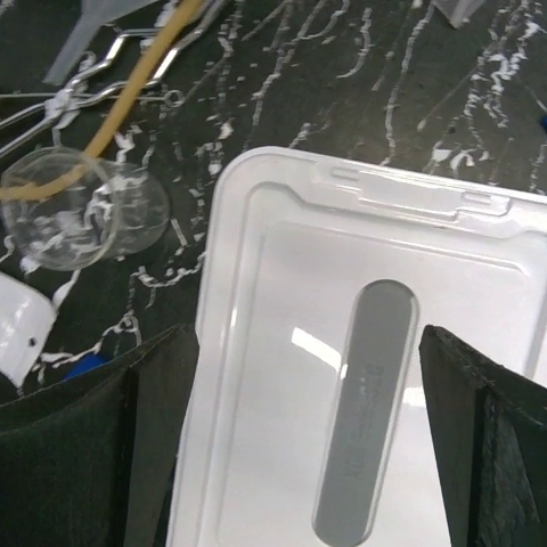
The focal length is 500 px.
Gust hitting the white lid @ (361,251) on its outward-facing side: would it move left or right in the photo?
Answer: left
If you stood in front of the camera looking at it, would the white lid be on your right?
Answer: no
